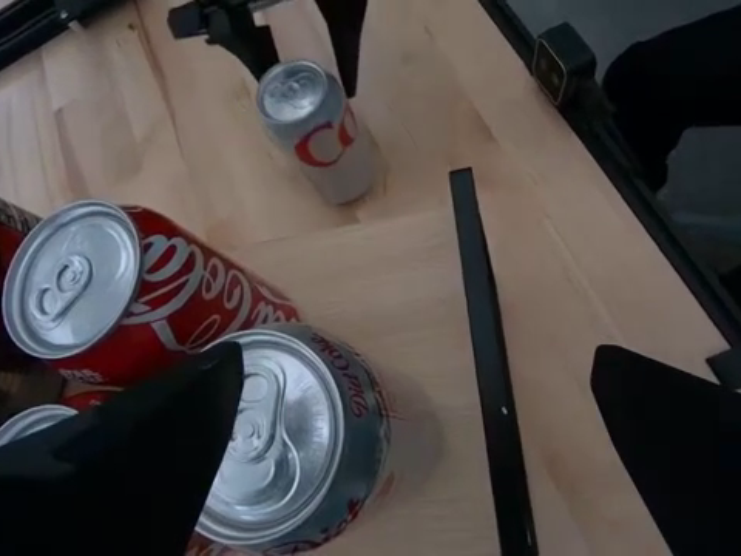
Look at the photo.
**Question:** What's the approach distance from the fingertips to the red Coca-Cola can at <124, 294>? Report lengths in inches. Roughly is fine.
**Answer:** 2 inches.

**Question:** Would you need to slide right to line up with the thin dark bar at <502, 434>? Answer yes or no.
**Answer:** Yes.

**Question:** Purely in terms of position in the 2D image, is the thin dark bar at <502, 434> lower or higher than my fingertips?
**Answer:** Lower.

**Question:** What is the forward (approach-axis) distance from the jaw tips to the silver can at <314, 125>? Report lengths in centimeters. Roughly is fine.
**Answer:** 23 centimeters.

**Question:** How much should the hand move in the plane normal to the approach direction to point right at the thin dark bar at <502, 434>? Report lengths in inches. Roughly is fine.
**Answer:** 2 inches to the right / 3 inches down.

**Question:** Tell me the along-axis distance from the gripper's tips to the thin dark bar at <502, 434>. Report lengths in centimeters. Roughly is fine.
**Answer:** 7 centimeters.

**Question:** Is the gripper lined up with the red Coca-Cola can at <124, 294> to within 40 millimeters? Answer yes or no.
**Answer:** No.

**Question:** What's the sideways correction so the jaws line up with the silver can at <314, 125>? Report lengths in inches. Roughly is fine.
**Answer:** 2 inches to the left.

